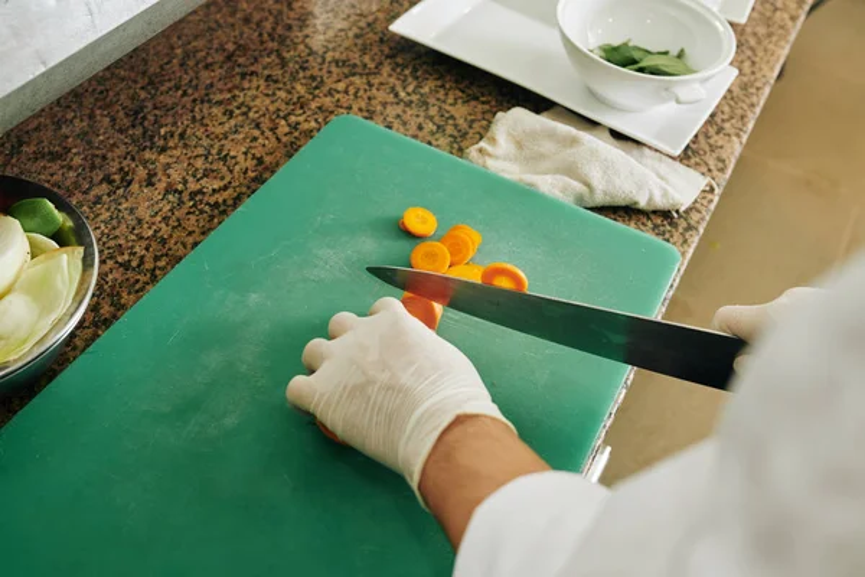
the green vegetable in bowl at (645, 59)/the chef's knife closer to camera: the chef's knife
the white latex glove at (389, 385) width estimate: 8.3 cm
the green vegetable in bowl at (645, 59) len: 7.9 cm
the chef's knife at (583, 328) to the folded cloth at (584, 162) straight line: 17.1 cm
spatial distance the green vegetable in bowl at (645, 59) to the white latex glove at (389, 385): 36.6 cm
